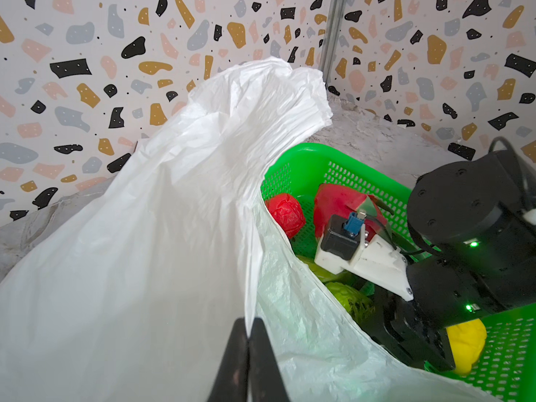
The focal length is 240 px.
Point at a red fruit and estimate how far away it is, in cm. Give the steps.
Position in the image: (284, 207)
Edges: (275, 196), (300, 229)
Apparent size = sqrt((300 - 275)**2 + (229 - 196)**2) = 41 px
Physical size ~ 6.1 cm
Distance from the camera = focal length * physical size / apparent size = 240 * 6.1 / 41 = 35.7 cm
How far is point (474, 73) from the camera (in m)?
0.549
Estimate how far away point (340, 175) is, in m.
0.423
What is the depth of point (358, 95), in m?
0.776
